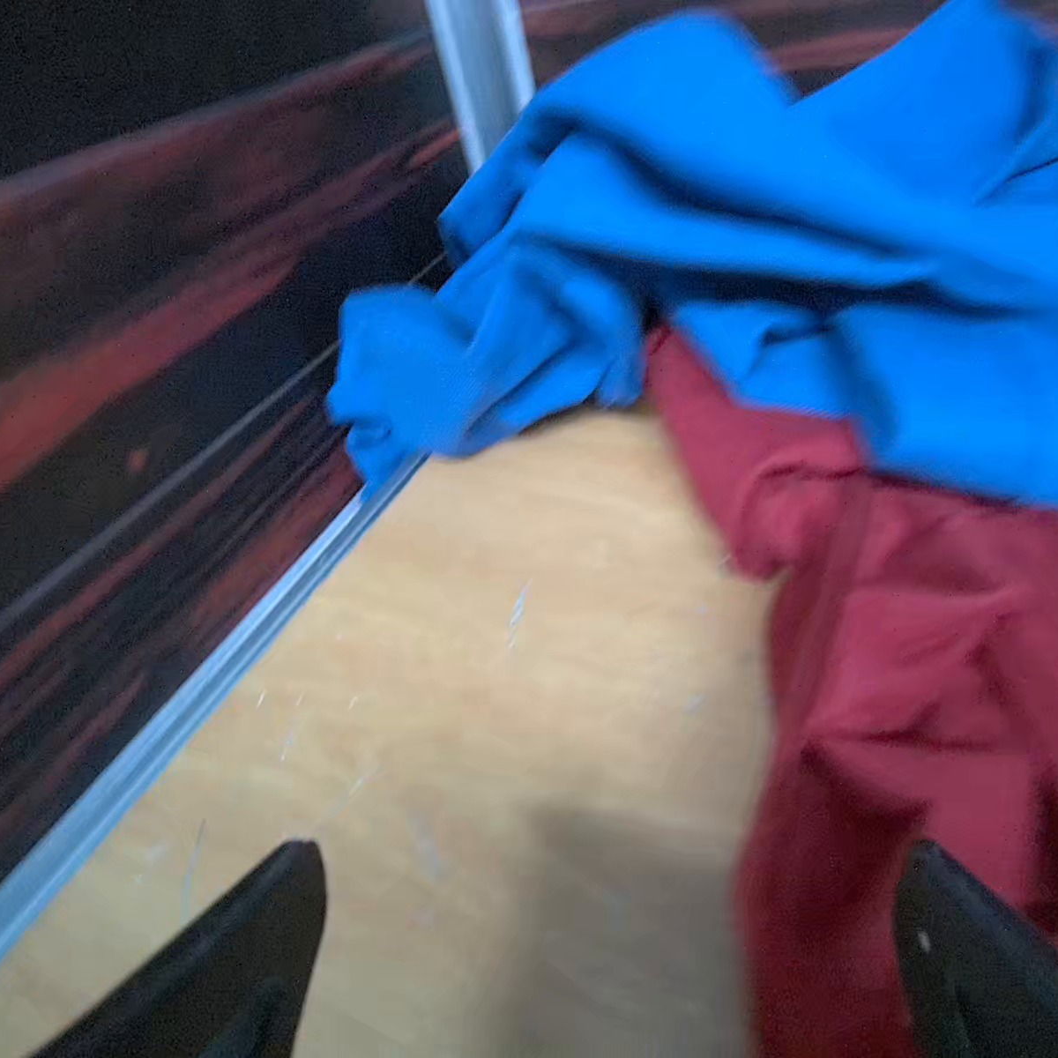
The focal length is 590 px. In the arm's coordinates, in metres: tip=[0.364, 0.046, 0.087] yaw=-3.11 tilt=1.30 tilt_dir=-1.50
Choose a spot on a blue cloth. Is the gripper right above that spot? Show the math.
Blue cloth: pixel (889, 255)
Where the gripper would land: (629, 997)
Offset right in the picture ~ 0.104 m
Offset up in the picture ~ 0.156 m
Picture right, in the arm's axes = (cos(yaw), sin(yaw)) = (cos(-3.11), sin(-3.11)) = (-1.000, -0.032)
Picture up, in the arm's axes = (-sin(yaw), cos(yaw)) = (0.032, -1.000)
Move = offset right * picture right + offset up * picture up = 0.104 * (-1.000, -0.032) + 0.156 * (0.032, -1.000) = (-0.099, -0.159) m
Target = tip + move = (0.364, 0.046) + (-0.099, -0.159) = (0.265, -0.113) m
Length of the move = sqrt((-0.099)**2 + (-0.159)**2) = 0.187 m
Lined up (within 0.02 m)? 0.187 >= 0.02, so no
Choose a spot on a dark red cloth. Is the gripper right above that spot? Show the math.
Dark red cloth: pixel (959, 729)
Where the gripper would land: (629, 997)
Offset right in the picture ~ 0.094 m
Offset up in the picture ~ 0.046 m
Picture right, in the arm's axes = (cos(yaw), sin(yaw)) = (cos(-3.11), sin(-3.11)) = (-1.000, -0.032)
Picture up, in the arm's axes = (-sin(yaw), cos(yaw)) = (0.032, -1.000)
Move = offset right * picture right + offset up * picture up = 0.094 * (-1.000, -0.032) + 0.046 * (0.032, -1.000) = (-0.093, -0.049) m
Target = tip + move = (0.364, 0.046) + (-0.093, -0.049) = (0.271, -0.003) m
Length of the move = sqrt((-0.093)**2 + (-0.049)**2) = 0.105 m
Lined up (within 0.02 m)? 0.105 >= 0.02, so no
